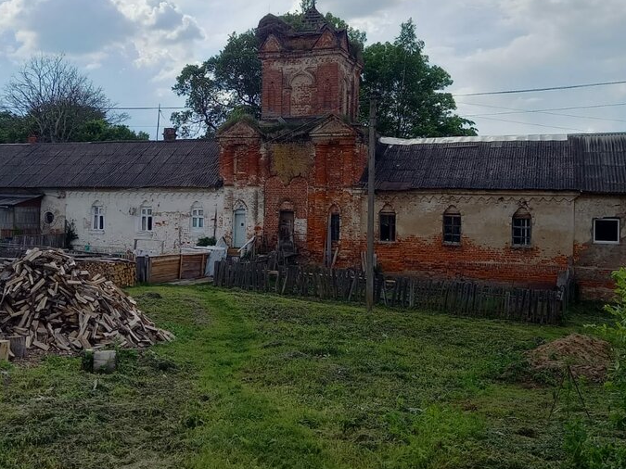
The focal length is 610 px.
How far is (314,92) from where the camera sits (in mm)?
25225

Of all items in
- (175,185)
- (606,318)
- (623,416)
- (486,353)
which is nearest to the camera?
(623,416)

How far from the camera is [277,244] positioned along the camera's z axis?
23.9 metres

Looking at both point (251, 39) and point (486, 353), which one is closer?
point (486, 353)

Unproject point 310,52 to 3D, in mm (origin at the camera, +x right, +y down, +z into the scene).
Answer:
(-118, -7572, 25027)

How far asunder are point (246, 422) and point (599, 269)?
50.7 ft

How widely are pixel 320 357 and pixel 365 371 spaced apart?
1150mm

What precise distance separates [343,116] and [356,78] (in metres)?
4.89

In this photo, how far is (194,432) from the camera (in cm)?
761

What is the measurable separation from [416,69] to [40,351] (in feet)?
100.0

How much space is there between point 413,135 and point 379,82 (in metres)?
3.83

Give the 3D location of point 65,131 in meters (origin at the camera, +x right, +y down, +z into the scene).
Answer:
(-19.74, -8.27, 48.29)

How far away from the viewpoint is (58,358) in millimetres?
10956

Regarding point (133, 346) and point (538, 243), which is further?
point (538, 243)

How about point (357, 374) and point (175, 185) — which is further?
point (175, 185)

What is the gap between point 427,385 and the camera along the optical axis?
10007 mm

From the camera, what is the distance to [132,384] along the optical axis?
9.58 m

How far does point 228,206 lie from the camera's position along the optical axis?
82.5 ft

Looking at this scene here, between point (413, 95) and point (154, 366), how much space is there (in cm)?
2983

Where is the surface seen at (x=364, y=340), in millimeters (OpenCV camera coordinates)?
(1075, 2227, 13136)

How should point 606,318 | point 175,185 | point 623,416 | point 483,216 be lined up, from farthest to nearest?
point 175,185, point 483,216, point 606,318, point 623,416

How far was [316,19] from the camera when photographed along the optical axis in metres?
26.2

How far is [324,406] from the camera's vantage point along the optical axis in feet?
28.6
